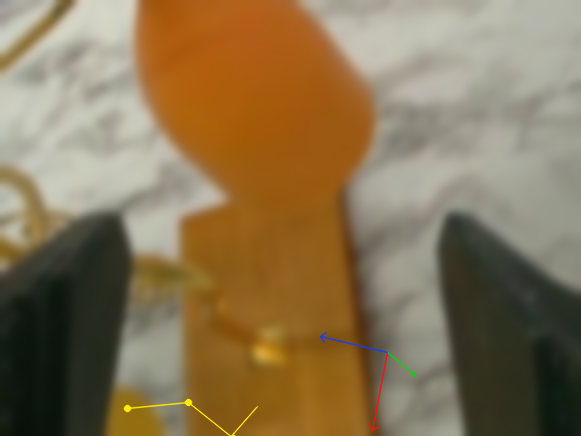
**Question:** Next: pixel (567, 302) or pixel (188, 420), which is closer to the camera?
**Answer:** pixel (567, 302)

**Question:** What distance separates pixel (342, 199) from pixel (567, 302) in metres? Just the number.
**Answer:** 0.448

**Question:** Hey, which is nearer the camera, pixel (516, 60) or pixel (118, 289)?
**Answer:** pixel (118, 289)

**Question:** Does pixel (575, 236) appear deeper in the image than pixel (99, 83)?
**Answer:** Nope.

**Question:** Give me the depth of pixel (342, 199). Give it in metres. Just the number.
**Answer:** 0.547

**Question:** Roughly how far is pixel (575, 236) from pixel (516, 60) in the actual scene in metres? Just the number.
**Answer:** 0.129

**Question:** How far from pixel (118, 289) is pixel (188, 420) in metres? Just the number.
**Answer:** 0.406

